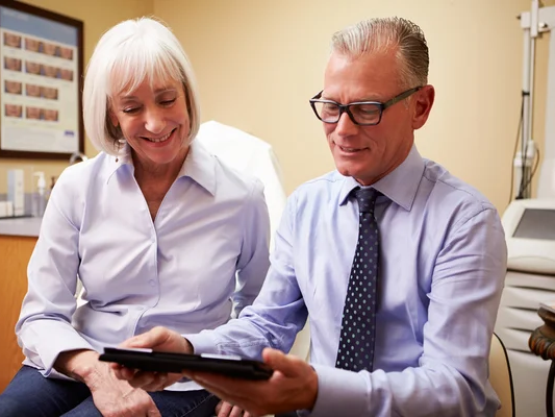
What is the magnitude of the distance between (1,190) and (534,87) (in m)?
2.75

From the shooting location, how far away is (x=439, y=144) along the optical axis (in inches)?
123

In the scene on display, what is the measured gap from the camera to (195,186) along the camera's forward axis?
1.51 meters

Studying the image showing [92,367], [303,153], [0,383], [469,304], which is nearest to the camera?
[469,304]

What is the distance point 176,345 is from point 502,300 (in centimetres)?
159

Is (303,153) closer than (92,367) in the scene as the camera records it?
No

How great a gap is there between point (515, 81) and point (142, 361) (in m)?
2.62

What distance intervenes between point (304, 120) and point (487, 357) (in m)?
2.66

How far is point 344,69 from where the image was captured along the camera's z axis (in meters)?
1.10

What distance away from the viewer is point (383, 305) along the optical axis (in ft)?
3.72

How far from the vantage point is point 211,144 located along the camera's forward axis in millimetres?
2232

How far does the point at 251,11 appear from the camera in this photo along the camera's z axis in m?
3.73

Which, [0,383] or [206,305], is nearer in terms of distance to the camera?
[206,305]

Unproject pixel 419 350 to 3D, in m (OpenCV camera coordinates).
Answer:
(0.28, 0.28, 1.12)

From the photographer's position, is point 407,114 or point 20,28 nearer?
point 407,114

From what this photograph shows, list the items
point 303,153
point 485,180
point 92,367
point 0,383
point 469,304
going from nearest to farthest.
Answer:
point 469,304 → point 92,367 → point 0,383 → point 485,180 → point 303,153

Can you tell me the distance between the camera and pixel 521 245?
2.21 meters

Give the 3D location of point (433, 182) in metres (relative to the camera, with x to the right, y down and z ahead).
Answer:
(0.32, -0.05, 1.18)

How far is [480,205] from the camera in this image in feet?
3.59

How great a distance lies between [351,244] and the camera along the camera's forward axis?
121cm

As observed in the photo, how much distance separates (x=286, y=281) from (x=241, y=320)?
5.3 inches

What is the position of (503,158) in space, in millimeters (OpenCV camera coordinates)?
(1160, -254, 2945)

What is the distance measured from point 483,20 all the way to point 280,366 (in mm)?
2674
